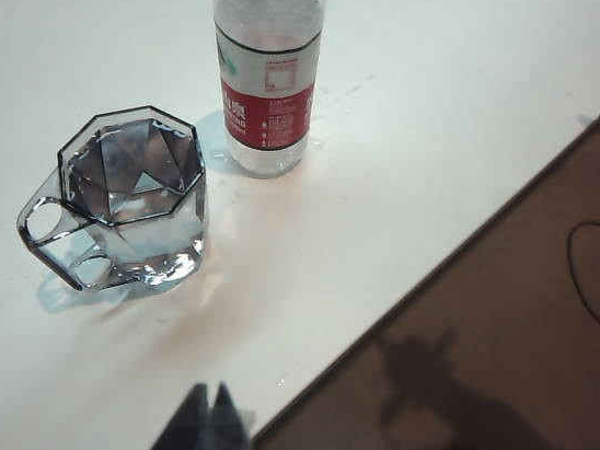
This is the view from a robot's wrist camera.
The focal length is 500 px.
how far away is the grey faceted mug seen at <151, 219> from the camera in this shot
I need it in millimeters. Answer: Close to 261 mm.
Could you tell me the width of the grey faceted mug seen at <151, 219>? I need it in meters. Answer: Around 0.094 m across.
